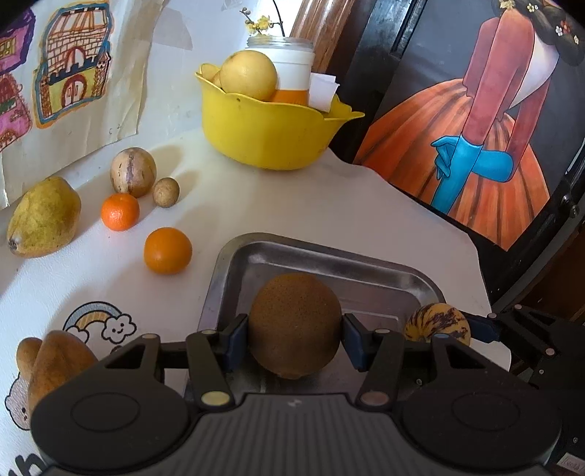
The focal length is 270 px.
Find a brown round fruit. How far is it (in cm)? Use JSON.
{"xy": [295, 314], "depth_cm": 13.2}
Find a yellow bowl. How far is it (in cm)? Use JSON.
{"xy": [277, 136], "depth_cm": 26.8}
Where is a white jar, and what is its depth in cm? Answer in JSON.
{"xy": [291, 55], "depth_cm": 23.7}
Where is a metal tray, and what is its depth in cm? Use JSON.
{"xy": [382, 293], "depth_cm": 23.6}
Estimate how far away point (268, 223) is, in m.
0.26
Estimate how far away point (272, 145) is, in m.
0.28
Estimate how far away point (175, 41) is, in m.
0.22
